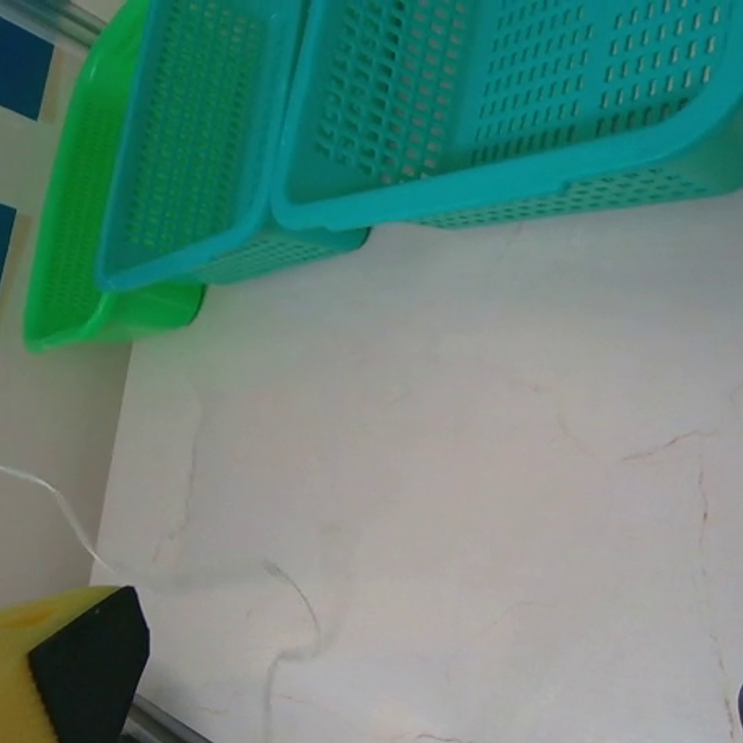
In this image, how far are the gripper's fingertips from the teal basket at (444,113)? 14.7 inches
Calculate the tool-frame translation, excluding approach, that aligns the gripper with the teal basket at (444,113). left: 0.3 inches; up: 1.9 inches
